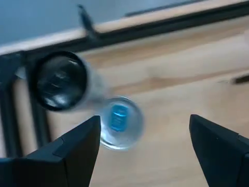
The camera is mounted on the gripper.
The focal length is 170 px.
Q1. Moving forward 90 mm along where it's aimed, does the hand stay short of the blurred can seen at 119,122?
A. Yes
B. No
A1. B

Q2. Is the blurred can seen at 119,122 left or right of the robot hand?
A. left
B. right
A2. A

